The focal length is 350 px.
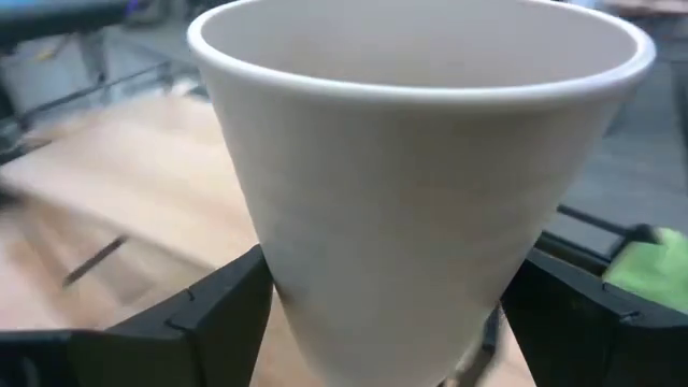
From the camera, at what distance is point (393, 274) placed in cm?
6.0

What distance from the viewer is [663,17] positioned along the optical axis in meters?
2.044

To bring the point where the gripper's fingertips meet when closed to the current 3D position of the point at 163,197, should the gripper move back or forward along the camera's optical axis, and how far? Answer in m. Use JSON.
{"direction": "forward", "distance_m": 0.167}

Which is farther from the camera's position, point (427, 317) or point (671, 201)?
point (671, 201)

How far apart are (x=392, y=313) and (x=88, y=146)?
36.5cm

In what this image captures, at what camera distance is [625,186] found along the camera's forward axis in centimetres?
192.6

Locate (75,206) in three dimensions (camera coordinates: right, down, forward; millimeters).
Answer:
(-206, 9, 265)

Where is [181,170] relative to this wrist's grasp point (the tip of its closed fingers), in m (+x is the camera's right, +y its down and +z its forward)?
(-0.154, -0.040, 0.195)

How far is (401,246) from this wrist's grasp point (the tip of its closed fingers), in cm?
5.5

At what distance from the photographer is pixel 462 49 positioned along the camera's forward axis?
101 millimetres

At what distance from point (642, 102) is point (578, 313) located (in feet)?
12.112

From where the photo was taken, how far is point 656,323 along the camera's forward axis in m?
0.058

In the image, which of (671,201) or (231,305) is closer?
(231,305)

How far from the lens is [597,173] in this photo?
6.631 feet

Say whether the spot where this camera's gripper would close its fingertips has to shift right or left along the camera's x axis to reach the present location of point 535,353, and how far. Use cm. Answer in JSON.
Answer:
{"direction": "right", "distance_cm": 3.5}

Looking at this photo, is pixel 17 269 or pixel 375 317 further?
pixel 17 269

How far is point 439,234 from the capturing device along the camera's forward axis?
0.054m

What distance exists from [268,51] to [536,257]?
0.089 metres

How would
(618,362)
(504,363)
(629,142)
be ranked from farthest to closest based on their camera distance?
1. (629,142)
2. (504,363)
3. (618,362)

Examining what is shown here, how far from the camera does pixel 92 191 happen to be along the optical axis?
278 mm

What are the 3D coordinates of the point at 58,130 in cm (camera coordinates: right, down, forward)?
(-49.9, -11.2, 60.2)

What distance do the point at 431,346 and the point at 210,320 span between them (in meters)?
0.048

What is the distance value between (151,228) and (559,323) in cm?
25.6

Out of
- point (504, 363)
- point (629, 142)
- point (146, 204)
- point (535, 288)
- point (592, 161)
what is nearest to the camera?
point (535, 288)

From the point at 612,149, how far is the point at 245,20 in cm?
278.4

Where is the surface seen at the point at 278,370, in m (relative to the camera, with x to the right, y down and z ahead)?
(-0.061, 0.161, 0.318)

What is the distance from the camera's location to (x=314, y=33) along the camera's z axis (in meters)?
0.104
